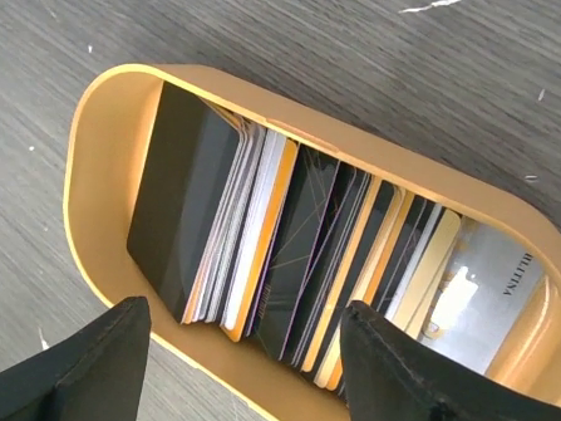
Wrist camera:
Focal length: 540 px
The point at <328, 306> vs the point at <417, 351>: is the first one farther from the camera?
Yes
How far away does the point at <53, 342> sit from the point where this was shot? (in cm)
32.3 centimeters
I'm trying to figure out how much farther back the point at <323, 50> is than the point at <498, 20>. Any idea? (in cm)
2.9 centimeters
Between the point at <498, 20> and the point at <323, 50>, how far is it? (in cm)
5.8 centimeters
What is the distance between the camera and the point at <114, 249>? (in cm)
23.8 centimeters
